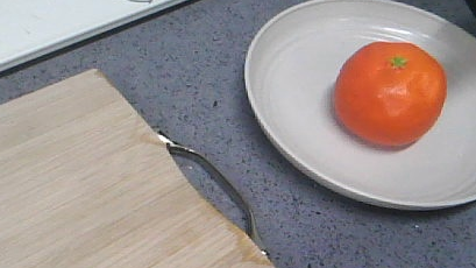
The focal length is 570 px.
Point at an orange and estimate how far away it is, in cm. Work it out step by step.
Location: (390, 86)
Edge pixels: (339, 75), (442, 110)
Size in the image = √((442 − 339)² + (110 − 75)²) = 109 px
Actual size ≈ 6.9 cm
Distance from the camera = focal length × actual size ÷ size in the image = 570 × 6.9 ÷ 109 = 36.1 cm
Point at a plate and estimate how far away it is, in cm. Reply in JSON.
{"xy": [475, 148], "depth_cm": 40.6}
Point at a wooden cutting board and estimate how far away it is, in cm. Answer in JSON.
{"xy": [2, 226], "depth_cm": 31.1}
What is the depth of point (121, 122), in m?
0.364
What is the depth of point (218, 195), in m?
0.356
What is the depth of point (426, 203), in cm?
34.9
